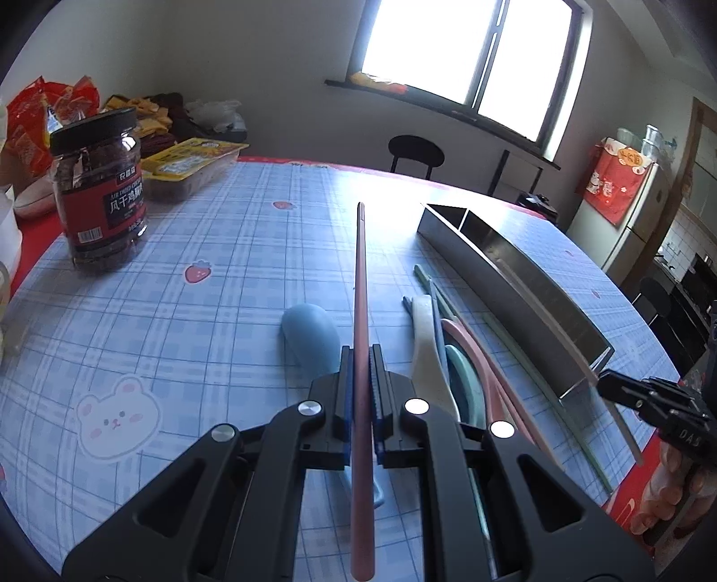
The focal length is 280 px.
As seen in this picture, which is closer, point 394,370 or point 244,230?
point 394,370

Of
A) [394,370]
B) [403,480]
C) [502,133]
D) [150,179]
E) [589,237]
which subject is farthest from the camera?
[589,237]

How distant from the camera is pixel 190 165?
0.283m

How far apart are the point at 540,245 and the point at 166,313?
1.999 feet

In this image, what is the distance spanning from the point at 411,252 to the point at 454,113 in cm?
121.4

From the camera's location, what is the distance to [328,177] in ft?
1.475

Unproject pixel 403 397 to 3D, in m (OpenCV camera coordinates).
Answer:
(0.015, 0.037, 0.087)

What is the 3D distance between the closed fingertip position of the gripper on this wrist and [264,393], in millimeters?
63

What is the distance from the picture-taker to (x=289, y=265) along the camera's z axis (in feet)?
0.797

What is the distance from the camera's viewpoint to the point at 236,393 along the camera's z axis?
142 mm

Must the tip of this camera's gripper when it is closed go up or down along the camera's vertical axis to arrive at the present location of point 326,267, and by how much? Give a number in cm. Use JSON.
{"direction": "up", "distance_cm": 5.3}

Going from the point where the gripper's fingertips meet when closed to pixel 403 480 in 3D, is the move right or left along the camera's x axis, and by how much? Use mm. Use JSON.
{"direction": "right", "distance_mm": 25}

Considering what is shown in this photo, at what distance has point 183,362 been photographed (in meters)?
0.145

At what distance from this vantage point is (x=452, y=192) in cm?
56.9

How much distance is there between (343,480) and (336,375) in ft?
0.230

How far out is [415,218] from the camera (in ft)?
1.287

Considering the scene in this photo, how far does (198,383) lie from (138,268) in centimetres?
13.7

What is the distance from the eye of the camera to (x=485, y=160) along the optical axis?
1305 mm

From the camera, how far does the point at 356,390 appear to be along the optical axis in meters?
0.100

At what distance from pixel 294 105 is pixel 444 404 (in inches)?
47.73

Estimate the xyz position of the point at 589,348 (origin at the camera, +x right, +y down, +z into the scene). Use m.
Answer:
(0.251, 0.066, 0.217)

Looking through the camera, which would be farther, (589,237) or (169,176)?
(589,237)

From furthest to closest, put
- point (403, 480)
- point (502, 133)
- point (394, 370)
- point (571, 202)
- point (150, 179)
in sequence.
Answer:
point (571, 202), point (502, 133), point (150, 179), point (394, 370), point (403, 480)

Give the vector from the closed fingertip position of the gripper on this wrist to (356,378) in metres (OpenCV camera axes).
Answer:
(0.000, 0.001, -0.026)

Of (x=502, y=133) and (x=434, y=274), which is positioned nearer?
(x=434, y=274)

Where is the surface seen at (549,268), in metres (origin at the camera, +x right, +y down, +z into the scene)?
(0.330, -0.033, 0.395)

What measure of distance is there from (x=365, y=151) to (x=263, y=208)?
101.3cm
